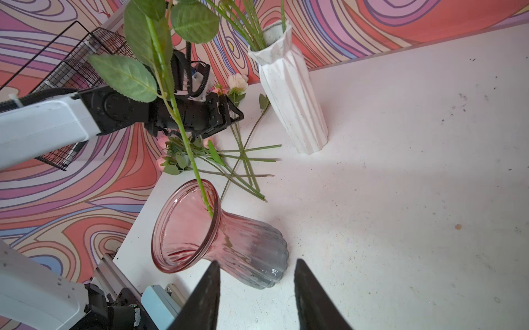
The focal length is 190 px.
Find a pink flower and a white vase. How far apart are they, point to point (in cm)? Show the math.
Pink flower: at (160, 145), depth ≈ 64.9 cm
White vase: at (283, 71), depth ≈ 27.8 cm
Offset across the image ≈ 37.6 cm
Depth offset = 64.9 - 27.8 = 37.1 cm
Total distance = sqrt(offset across the image^2 + depth offset^2) = sqrt(37.6^2 + 37.1^2) = 52.8 cm
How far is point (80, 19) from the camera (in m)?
0.554
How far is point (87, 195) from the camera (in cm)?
60.1
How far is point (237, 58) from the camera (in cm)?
69.1
